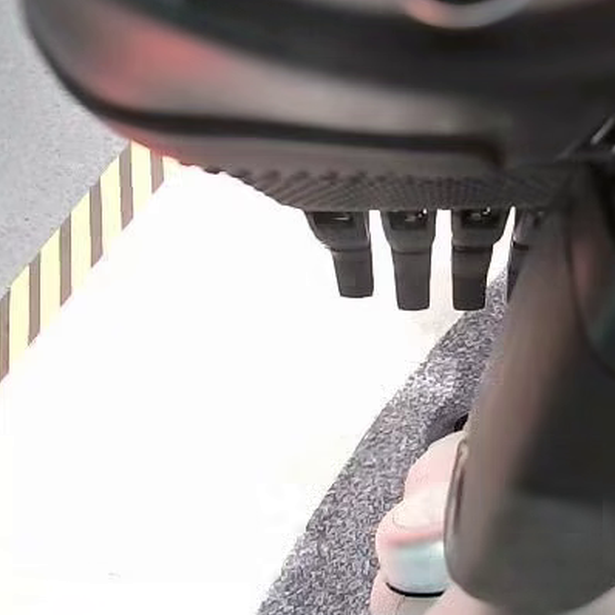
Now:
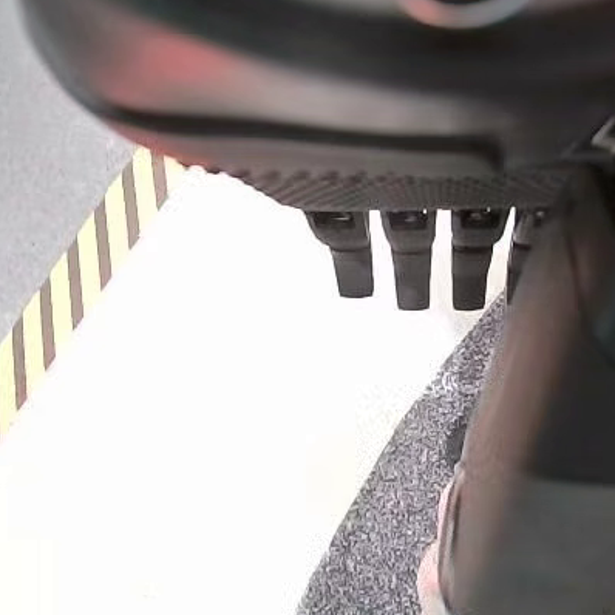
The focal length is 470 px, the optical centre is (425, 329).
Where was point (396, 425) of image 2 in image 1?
[379, 414]
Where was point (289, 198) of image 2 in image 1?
on the gripper
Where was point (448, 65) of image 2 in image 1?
on the gripper
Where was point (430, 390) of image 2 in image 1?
[412, 380]
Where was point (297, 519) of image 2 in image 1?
[274, 503]
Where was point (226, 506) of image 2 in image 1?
[203, 486]
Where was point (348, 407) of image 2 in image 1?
[331, 393]
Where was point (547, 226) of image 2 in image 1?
on the gripper
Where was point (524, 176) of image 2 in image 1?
on the gripper
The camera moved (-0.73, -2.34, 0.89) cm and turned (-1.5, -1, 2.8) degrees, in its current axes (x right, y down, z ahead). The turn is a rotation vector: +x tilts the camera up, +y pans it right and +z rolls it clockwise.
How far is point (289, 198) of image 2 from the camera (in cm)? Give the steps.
Match in image 1: it moves with the camera, so can't triangulate
Depth: about 9.2 cm
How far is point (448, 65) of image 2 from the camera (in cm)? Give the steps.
Match in image 1: it moves with the camera, so can't triangulate
Depth: about 4.9 cm
